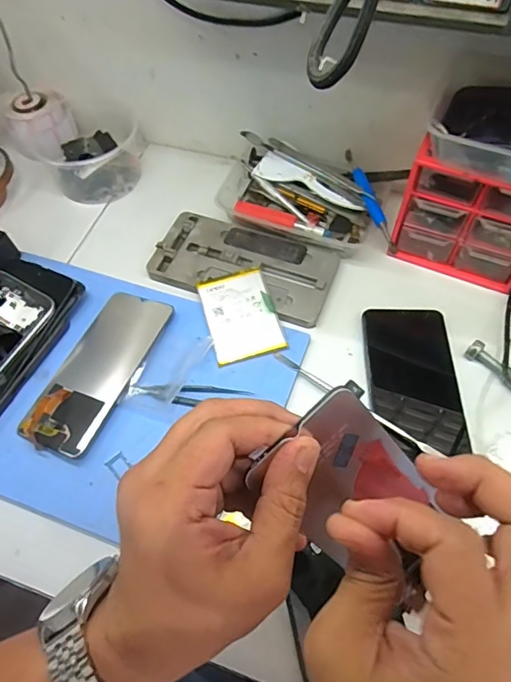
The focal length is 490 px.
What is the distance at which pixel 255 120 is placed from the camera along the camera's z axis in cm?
53.4

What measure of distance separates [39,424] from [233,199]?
0.292 m

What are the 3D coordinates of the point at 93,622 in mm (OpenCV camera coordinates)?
(-79, 137, 238)

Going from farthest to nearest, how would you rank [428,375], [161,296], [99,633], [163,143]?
[163,143]
[161,296]
[428,375]
[99,633]

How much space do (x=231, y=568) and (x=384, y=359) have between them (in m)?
0.268

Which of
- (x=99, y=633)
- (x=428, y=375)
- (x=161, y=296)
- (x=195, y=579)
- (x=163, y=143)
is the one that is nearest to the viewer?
(x=195, y=579)

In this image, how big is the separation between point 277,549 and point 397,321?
28.6 cm

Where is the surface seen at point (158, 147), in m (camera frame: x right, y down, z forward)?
(-0.122, -0.244, 0.617)

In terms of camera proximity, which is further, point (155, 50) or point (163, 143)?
point (163, 143)

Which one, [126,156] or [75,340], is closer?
[75,340]

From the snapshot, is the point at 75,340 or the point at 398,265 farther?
the point at 398,265

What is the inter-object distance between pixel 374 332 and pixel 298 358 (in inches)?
2.94

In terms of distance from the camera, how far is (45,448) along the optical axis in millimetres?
393

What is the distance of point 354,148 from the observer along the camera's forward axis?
1.691ft

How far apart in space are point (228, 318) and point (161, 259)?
10.4cm

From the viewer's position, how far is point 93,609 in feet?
0.796

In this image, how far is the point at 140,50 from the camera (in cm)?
51.5

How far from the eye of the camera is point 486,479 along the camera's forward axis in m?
0.196

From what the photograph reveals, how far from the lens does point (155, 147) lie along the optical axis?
61.4 centimetres

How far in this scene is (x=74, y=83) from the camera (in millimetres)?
563

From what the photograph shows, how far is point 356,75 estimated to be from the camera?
0.473 m

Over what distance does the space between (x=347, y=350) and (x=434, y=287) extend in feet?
0.385

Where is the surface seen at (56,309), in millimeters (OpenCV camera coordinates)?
(-180, -29, 443)
